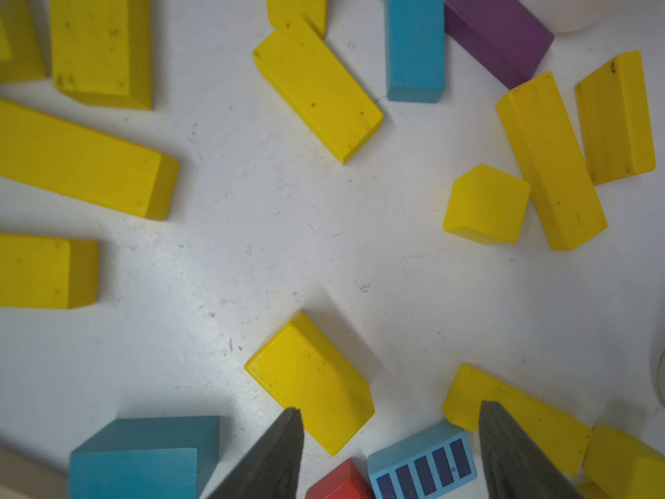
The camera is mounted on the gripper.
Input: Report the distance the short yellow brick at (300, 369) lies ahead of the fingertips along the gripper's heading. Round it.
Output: ~4 centimeters
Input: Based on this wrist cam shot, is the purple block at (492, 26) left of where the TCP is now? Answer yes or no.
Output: no
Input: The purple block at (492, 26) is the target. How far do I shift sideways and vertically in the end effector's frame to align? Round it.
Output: right by 6 centimeters, up by 13 centimeters
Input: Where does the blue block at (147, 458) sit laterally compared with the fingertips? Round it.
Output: left by 10 centimeters
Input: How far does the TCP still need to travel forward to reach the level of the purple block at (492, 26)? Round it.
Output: ~13 centimeters
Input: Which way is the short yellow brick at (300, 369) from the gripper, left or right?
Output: left
